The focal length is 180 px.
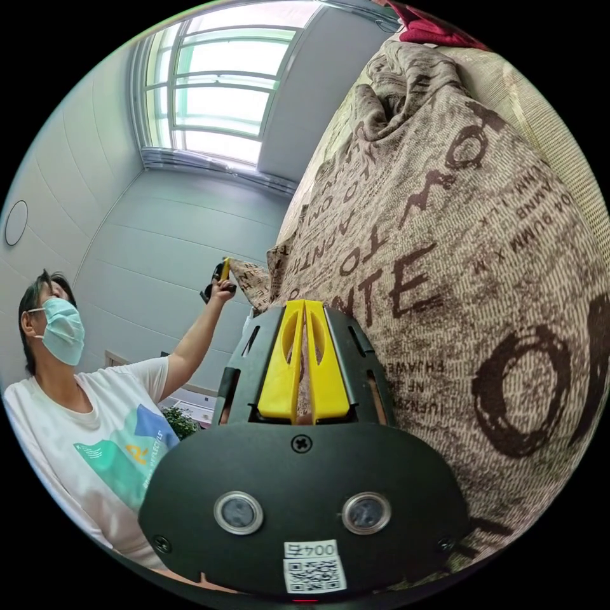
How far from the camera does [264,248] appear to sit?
248.3cm
